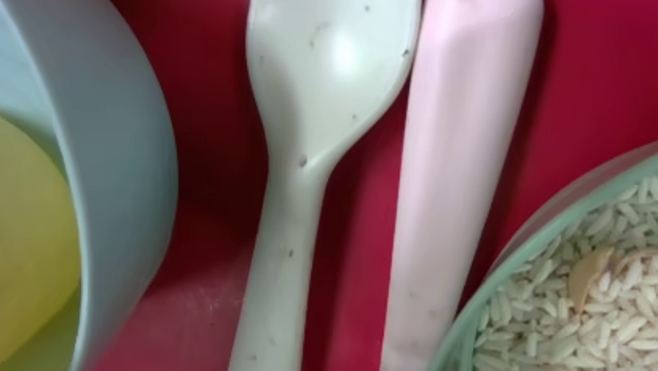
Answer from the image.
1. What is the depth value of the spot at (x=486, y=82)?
About 9.3cm from the camera.
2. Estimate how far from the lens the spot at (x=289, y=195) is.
Around 10.6cm.
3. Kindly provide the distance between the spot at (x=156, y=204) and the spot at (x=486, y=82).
Looks like 6.8cm.
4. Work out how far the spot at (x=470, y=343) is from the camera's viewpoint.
About 10.2cm from the camera.
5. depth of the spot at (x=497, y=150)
Somewhere near 9.7cm.
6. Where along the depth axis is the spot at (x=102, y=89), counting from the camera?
Looks like 8.6cm.
